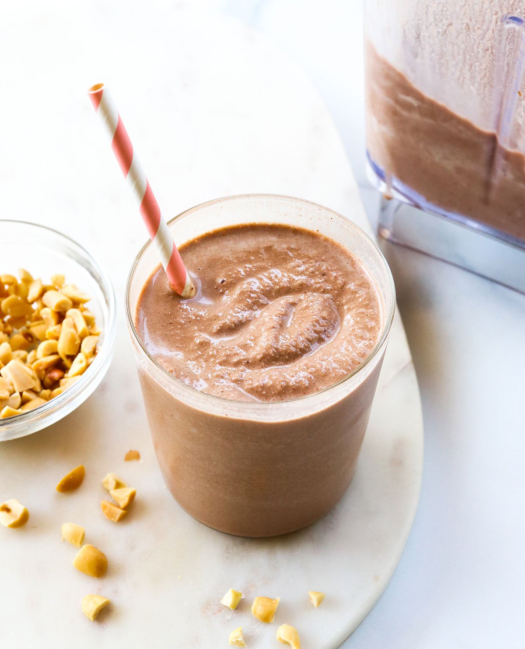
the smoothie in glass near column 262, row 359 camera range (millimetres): 354
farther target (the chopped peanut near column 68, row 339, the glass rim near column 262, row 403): chopped peanut
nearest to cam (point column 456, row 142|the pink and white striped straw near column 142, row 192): pink and white striped straw near column 142, row 192
